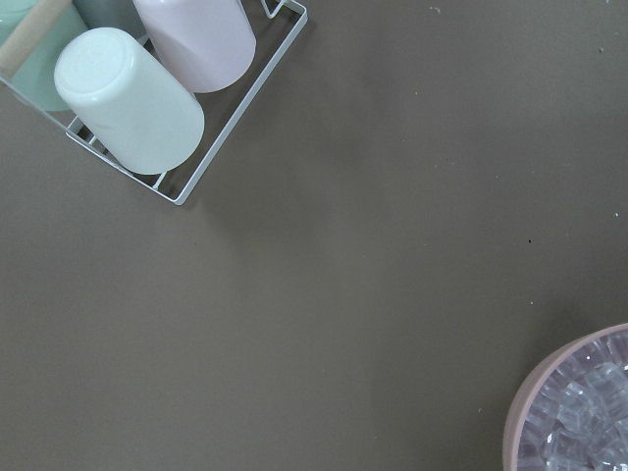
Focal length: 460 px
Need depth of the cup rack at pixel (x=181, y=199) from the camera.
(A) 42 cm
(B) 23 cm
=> A
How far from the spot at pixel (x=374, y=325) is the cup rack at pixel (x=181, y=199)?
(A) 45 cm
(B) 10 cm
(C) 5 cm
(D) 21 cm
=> D
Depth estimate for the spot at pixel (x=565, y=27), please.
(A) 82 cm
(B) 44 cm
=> B
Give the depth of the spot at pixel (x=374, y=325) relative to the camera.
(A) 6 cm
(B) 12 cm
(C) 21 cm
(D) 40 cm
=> D
